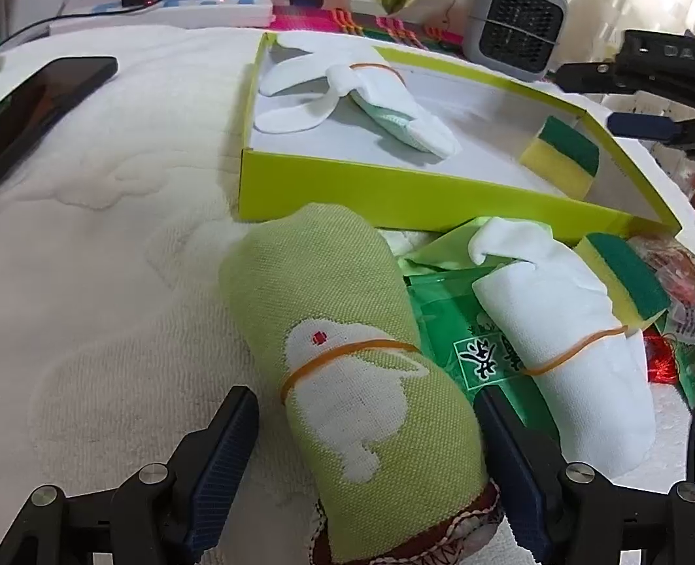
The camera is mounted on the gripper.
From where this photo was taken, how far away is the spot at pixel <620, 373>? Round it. 11 centimeters
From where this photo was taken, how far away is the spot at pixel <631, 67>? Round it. 13 centimeters
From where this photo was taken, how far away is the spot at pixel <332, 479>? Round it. 8 centimeters
